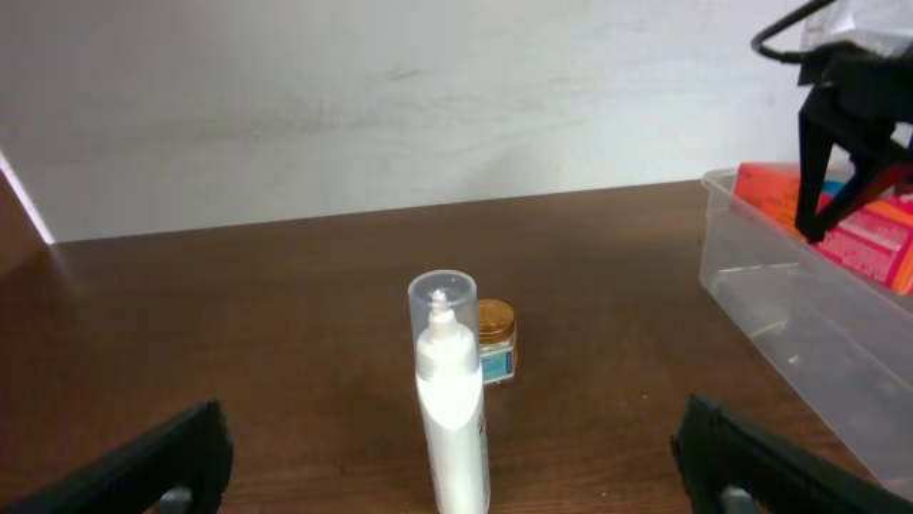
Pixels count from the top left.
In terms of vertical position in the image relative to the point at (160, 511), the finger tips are further up.
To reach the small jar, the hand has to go right.
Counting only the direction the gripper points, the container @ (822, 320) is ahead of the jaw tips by 0.160 m.
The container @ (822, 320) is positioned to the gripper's right.
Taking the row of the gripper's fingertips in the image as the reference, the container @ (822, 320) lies above it.
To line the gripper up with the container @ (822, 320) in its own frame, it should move 0.219 m to the right and 0.082 m down.
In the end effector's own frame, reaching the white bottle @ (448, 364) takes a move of 0.003 m to the left, 0.051 m down and 0.081 m forward.
